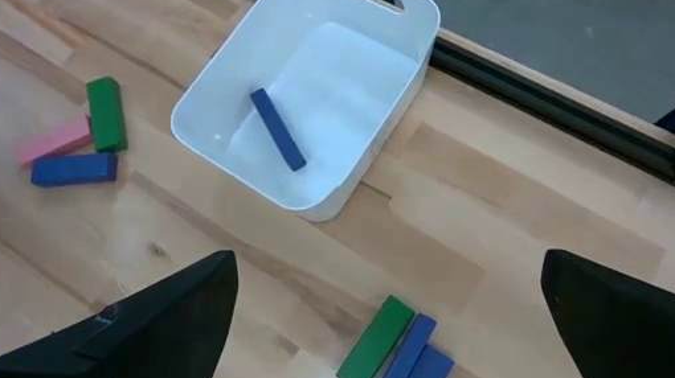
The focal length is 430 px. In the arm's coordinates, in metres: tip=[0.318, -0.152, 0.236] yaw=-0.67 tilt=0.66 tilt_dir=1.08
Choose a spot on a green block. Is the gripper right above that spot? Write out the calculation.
Green block: pixel (380, 336)
Going straight down, the gripper lands at: (415, 310)
Offset right in the picture: about -0.027 m
Offset up in the picture: about -0.019 m
Picture right, in the arm's axes = (cos(yaw), sin(yaw)) = (cos(-0.67), sin(-0.67)) = (0.784, -0.621)
Picture up, in the arm's axes = (-sin(yaw), cos(yaw)) = (0.621, 0.784)
Move = offset right * picture right + offset up * picture up = -0.027 * (0.784, -0.621) + (-0.019) * (0.621, 0.784) = (-0.033, 0.002) m
New position = tip + move = (0.318, -0.152) + (-0.033, 0.002) = (0.285, -0.150) m
Length of the move = sqrt((-0.033)^2 + 0.002^2) = 0.033 m
Lined up (within 0.02 m)? 0.033 >= 0.02, so no
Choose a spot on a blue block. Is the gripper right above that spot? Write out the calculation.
Blue block: pixel (421, 328)
Going straight down, the gripper lands at: (415, 310)
Offset right in the picture: about 0.004 m
Offset up in the picture: about -0.013 m
Picture right, in the arm's axes = (cos(yaw), sin(yaw)) = (cos(-0.67), sin(-0.67)) = (0.784, -0.621)
Picture up, in the arm's axes = (-sin(yaw), cos(yaw)) = (0.621, 0.784)
Move = offset right * picture right + offset up * picture up = 0.004 * (0.784, -0.621) + (-0.013) * (0.621, 0.784) = (-0.005, -0.013) m
New position = tip + move = (0.318, -0.152) + (-0.005, -0.013) = (0.313, -0.165) m
Length of the move = sqrt((-0.005)^2 + (-0.013)^2) = 0.014 m
Lined up (within 0.02 m)? 0.014 < 0.02, so yes
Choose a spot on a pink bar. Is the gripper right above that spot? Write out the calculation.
Pink bar: pixel (60, 142)
Going straight down, the gripper lands at: (415, 310)
Offset right in the picture: about -0.324 m
Offset up in the picture: about 0.153 m
Picture right, in the arm's axes = (cos(yaw), sin(yaw)) = (cos(-0.67), sin(-0.67)) = (0.784, -0.621)
Picture up, in the arm's axes = (-sin(yaw), cos(yaw)) = (0.621, 0.784)
Move = offset right * picture right + offset up * picture up = -0.324 * (0.784, -0.621) + 0.153 * (0.621, 0.784) = (-0.159, 0.321) m
New position = tip + move = (0.318, -0.152) + (-0.159, 0.321) = (0.159, 0.169) m
Length of the move = sqrt((-0.159)^2 + 0.321^2) = 0.358 m
Lined up (within 0.02 m)? 0.358 >= 0.02, so no
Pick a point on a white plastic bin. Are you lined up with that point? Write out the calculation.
White plastic bin: pixel (324, 48)
Going straight down, the gripper lands at: (415, 310)
Offset right in the picture: about -0.076 m
Offset up in the picture: about 0.244 m
Picture right, in the arm's axes = (cos(yaw), sin(yaw)) = (cos(-0.67), sin(-0.67)) = (0.784, -0.621)
Picture up, in the arm's axes = (-sin(yaw), cos(yaw)) = (0.621, 0.784)
Move = offset right * picture right + offset up * picture up = -0.076 * (0.784, -0.621) + 0.244 * (0.621, 0.784) = (0.092, 0.238) m
New position = tip + move = (0.318, -0.152) + (0.092, 0.238) = (0.410, 0.086) m
Length of the move = sqrt(0.092^2 + 0.238^2) = 0.255 m
Lined up (within 0.02 m)? 0.255 >= 0.02, so no
